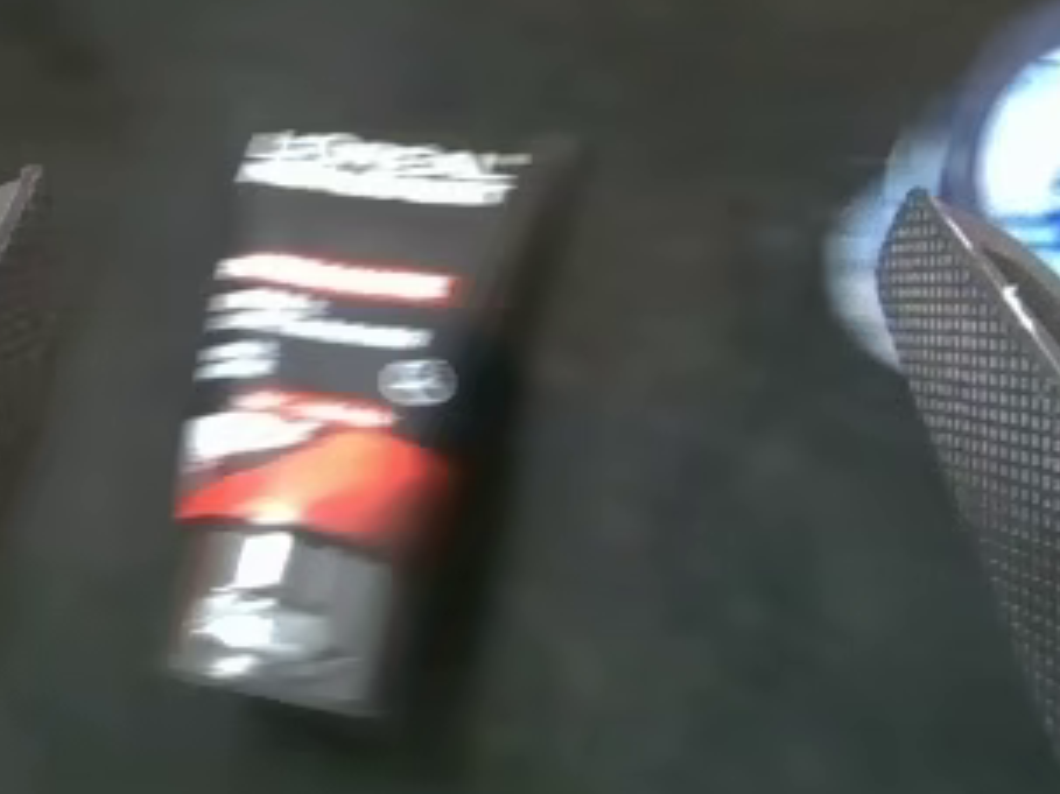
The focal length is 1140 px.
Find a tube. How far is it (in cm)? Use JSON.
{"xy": [358, 299], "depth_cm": 23.5}
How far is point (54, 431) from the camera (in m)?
0.268
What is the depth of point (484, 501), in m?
0.244
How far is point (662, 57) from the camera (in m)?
0.254
